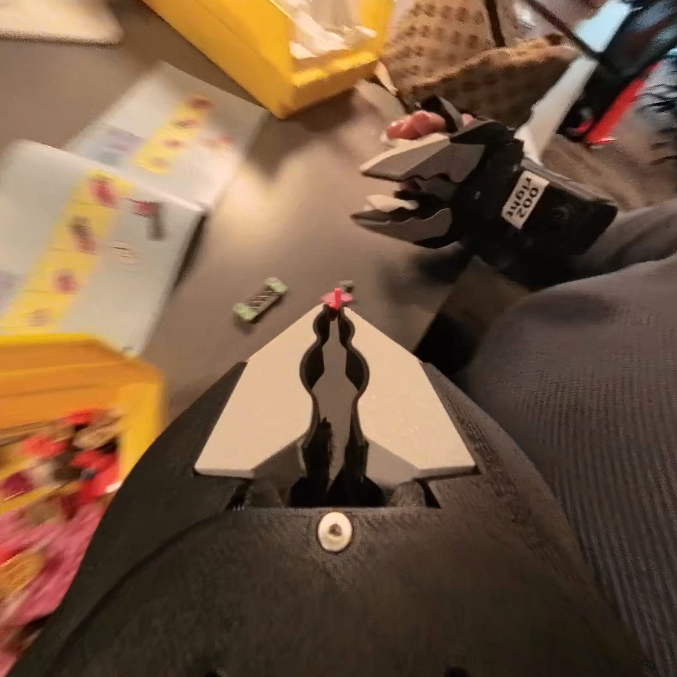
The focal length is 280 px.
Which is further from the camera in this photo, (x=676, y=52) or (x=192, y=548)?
(x=676, y=52)

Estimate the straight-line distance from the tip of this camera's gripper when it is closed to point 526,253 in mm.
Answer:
312

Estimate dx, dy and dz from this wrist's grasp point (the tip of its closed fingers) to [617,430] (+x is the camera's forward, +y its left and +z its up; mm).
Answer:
(11, -160, -68)

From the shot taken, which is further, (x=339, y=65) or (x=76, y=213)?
(x=339, y=65)

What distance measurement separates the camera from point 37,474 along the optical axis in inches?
6.59

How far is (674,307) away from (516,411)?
124 mm

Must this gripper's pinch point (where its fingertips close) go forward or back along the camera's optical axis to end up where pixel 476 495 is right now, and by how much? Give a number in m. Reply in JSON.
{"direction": "back", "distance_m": 0.093}

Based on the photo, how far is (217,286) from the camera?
0.255 meters

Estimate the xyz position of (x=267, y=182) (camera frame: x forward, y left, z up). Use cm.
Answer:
(32.2, 8.0, 17.7)

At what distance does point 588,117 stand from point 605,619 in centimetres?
239.4

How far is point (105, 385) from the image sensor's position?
15.9 centimetres

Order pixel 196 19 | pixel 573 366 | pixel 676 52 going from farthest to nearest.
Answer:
pixel 676 52 → pixel 196 19 → pixel 573 366

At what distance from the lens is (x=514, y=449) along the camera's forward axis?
6.9cm

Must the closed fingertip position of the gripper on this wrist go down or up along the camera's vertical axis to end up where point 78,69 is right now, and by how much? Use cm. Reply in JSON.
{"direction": "up", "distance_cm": 26.4}

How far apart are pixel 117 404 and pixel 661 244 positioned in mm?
495

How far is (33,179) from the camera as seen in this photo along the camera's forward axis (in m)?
0.210

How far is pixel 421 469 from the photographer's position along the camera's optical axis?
0.210 feet

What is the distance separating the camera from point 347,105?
1.412 feet

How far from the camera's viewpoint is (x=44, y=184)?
21.2 cm

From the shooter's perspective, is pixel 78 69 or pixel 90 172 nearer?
pixel 90 172

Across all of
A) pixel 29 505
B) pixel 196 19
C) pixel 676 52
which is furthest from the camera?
pixel 676 52

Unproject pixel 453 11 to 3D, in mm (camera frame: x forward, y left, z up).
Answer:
(425, -173, 488)

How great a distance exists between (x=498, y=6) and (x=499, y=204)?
432 mm

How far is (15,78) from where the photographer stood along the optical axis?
0.267m

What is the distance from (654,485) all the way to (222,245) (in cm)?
33.9

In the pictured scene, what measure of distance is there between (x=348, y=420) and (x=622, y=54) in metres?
2.209

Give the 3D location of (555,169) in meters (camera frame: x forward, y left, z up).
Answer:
(2.189, -1.670, 1.300)
